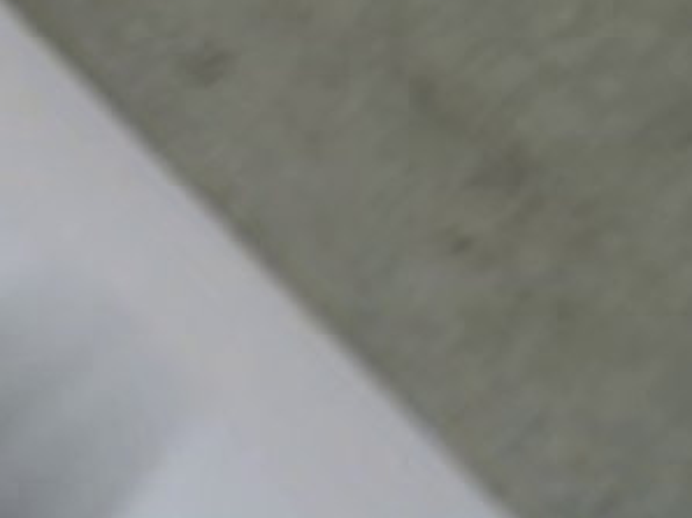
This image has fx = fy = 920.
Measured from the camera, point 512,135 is 0.582 m away.
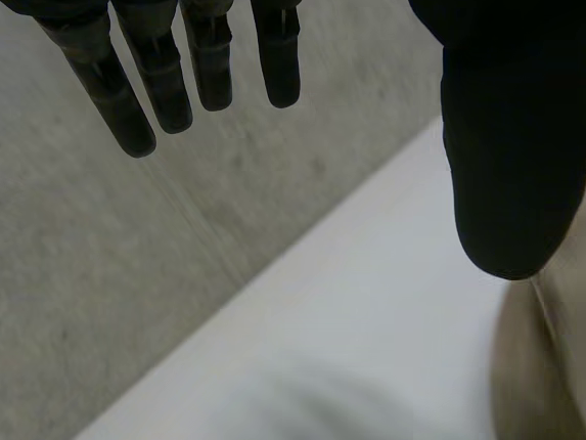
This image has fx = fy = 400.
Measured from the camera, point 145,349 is 0.498 m away.
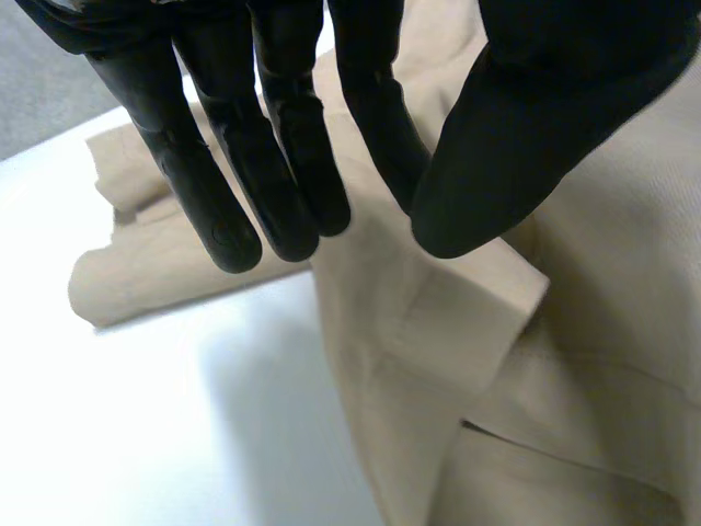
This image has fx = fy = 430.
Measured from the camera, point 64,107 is 0.633 m away.
